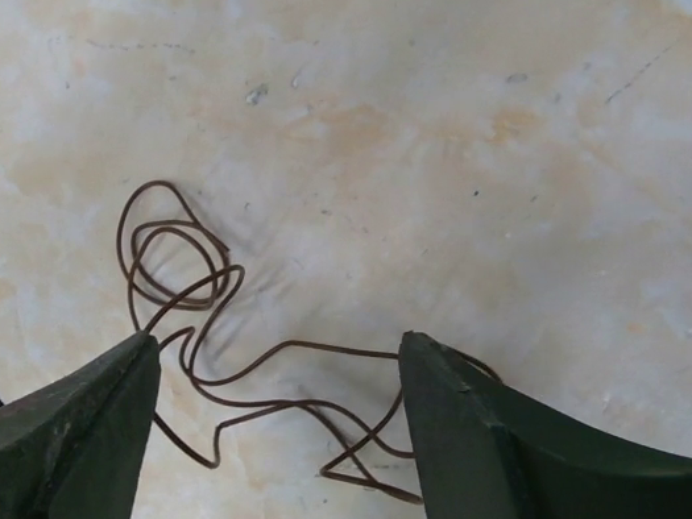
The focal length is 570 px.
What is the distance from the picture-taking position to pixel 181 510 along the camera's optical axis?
0.204 m

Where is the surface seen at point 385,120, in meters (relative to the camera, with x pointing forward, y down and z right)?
(0.188, -0.045, 0.013)

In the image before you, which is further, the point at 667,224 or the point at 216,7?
the point at 216,7

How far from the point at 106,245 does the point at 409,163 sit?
0.392 ft

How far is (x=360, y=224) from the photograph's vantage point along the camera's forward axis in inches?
7.47

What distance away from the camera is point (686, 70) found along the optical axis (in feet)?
0.550

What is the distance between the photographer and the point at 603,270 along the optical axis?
0.172m

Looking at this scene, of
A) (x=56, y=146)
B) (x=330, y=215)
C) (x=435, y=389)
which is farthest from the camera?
(x=56, y=146)

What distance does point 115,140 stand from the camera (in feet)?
0.702

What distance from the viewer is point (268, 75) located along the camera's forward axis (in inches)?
7.82

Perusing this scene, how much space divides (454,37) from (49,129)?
0.525ft

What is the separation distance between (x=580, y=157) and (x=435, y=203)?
44 mm

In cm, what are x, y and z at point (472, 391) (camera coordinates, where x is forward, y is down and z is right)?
(10.2, 2.3, 2.2)

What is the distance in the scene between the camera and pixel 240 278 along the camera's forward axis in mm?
200

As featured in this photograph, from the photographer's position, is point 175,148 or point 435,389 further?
point 175,148

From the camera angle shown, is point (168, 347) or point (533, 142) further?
point (168, 347)

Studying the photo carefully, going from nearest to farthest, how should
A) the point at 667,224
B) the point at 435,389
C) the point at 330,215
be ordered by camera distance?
the point at 435,389, the point at 667,224, the point at 330,215

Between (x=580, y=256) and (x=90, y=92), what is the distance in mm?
187

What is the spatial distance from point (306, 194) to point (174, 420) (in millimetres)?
96

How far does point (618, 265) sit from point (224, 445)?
14.1cm

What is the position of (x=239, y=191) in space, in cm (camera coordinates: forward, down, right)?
(20.1, -2.4, -3.8)

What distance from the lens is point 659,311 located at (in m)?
0.168

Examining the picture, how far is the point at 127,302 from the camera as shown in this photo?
211mm
